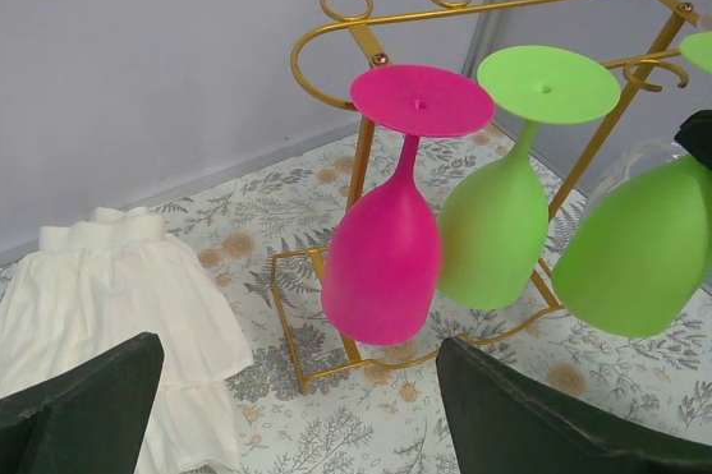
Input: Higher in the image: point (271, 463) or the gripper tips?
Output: In the image, the gripper tips appear higher than point (271, 463).
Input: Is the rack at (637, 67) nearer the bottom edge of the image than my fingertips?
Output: No.
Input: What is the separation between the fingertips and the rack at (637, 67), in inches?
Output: I'd put it at 11.6 in.
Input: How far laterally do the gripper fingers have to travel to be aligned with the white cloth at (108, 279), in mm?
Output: Roughly 207 mm to the left for the white cloth at (108, 279).
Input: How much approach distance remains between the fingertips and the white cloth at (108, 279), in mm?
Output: 263 mm more.
